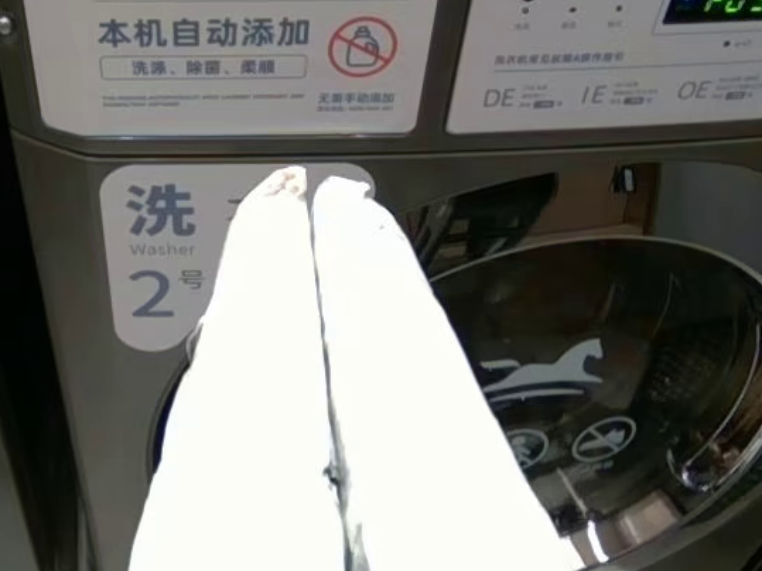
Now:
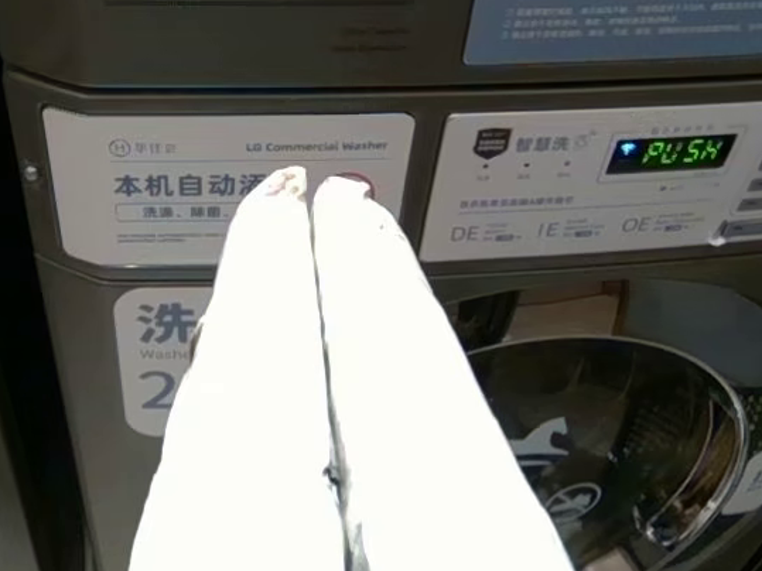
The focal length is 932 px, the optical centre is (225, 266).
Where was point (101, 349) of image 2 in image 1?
[86, 244]
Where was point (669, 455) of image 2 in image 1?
[711, 385]
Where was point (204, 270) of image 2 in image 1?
[201, 148]
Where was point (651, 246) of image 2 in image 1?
[708, 120]
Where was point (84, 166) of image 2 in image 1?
[63, 7]
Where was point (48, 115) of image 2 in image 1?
out of view
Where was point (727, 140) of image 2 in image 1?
out of view
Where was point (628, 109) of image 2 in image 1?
out of view
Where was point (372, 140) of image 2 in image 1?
out of view
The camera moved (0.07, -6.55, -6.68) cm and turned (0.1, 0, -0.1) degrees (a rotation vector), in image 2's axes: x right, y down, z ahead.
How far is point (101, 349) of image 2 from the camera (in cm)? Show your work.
Same point in image 1: (86, 244)
Lens distortion: small
With the camera's turn undone = (86, 244) rotated by (-0.1, 0, 0.1) degrees = (86, 245)
Disparity in y = 245 - 349 = -104 px
Pixels from centre = 245 - 266 = -21 px
Depth = (focal length × move down - pixels from centre × move ahead) / disparity = (932 × (-6.55) - (-21) × (-6.68)) / (-104) = (-6104.6 - 140.28) / (-104) = -6244.88 / (-104) = 60.0 cm
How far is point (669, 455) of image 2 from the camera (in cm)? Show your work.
Same point in image 1: (711, 385)
Lens distortion: small
With the camera's turn undone = (711, 385) rotated by (-0.1, 0, 0.1) degrees = (711, 388)
Disparity in y = 388 - 455 = -67 px
Pixels from centre = 388 - 266 = 122 px
Depth = (focal length × move down - pixels from centre × move ahead) / disparity = (932 × (-6.55) - 122 × (-6.68)) / (-67) = (-6104.6 - (-814.96)) / (-67) = -5289.64 / (-67) = 78.9 cm
